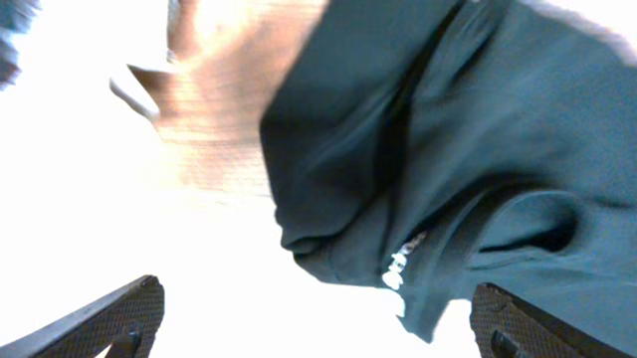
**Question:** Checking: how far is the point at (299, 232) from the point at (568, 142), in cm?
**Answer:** They're about 19.0 centimeters apart.

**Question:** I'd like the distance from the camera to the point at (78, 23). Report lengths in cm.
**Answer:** It's about 15.0 centimeters away.

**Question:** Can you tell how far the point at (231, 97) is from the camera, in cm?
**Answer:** Close to 21.8 centimeters.

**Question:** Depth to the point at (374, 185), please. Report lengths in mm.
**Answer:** The point at (374, 185) sits about 227 millimeters away.

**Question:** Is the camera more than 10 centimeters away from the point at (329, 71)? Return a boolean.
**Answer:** true

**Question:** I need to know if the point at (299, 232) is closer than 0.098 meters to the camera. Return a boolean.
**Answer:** false

